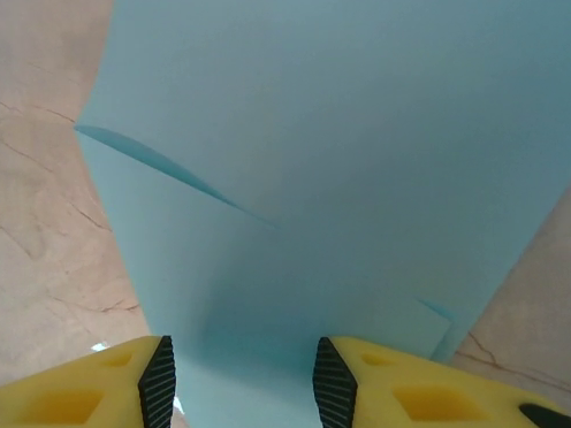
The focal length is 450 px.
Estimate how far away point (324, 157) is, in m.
0.086
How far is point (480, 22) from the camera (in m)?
0.072
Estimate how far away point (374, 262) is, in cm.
8.6
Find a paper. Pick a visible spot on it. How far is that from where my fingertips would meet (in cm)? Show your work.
Where the fingertips would meet: at (247, 358), depth ≈ 9.3 cm
Paper: at (345, 106), depth ≈ 8.3 cm
Ahead = object depth − fingertip depth = 8.3 − 9.3 = -1.0 cm
Right of the fingertips ≈ 1.8 cm
Down from the fingertips ≈ -5.0 cm
Distance = √(ahead² + right² + down²) = √((-1.0)² + 1.8² + (-5.0)²) = 5.4 cm
